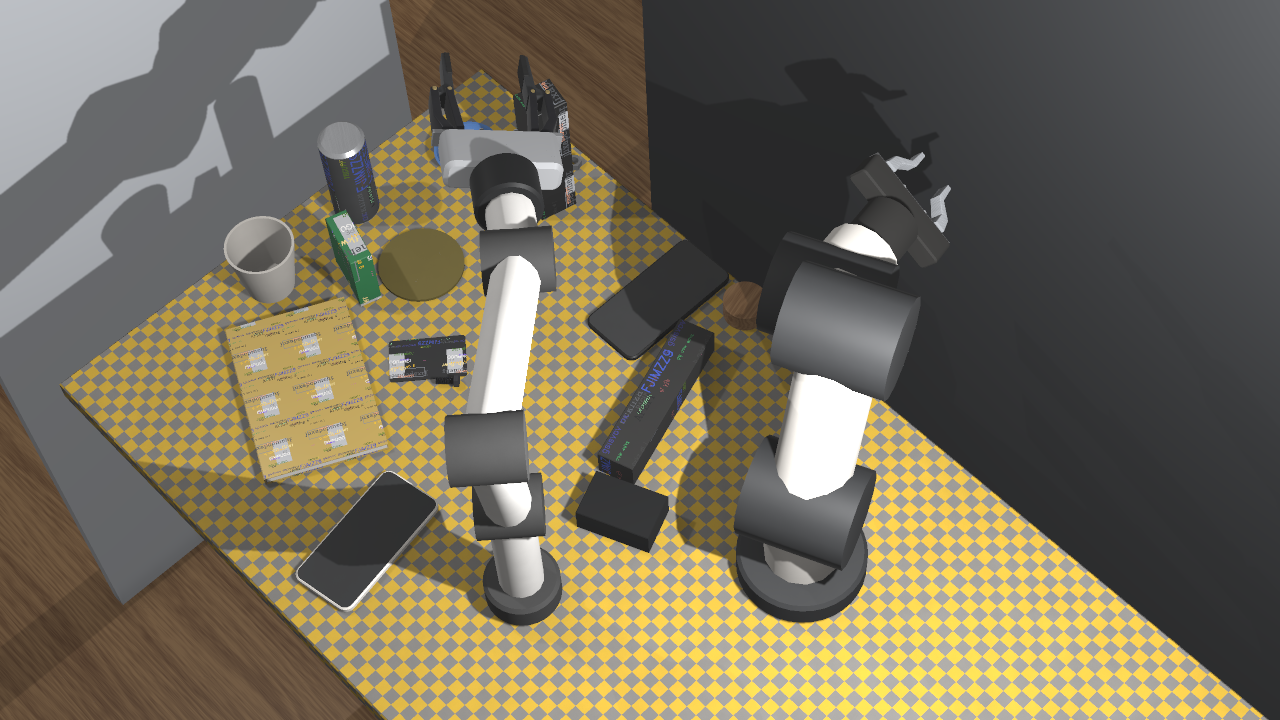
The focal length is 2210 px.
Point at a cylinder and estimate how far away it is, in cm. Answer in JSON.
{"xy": [741, 305], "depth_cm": 245.1}
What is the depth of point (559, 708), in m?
2.233
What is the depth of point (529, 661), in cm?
226.1
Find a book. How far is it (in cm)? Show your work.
Location: (305, 390)
Edge pixels: (245, 407), (366, 372)
Size in pixels = sqrt((366 - 245)^2 + (407 - 372)^2) = 126 px
Real size: about 13.7 cm
Depth = focal length * real size / size in pixels = 2210 * 13.7 / 126 = 240.3 cm
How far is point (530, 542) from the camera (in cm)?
217.3
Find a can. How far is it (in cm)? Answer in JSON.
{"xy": [348, 171], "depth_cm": 246.5}
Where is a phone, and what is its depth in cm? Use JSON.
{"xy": [658, 300], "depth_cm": 247.9}
